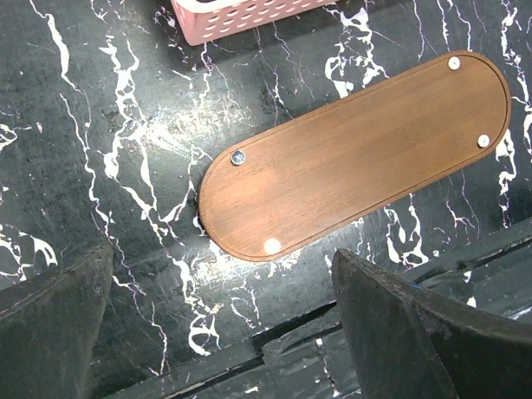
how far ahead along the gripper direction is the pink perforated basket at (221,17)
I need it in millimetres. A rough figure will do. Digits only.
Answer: 194
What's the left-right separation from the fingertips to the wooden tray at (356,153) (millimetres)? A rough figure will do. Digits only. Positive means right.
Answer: +114
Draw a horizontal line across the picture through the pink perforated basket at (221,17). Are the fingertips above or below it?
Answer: below
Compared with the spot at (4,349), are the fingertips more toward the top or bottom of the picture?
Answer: top
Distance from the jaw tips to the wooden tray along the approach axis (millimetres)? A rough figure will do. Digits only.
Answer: 161
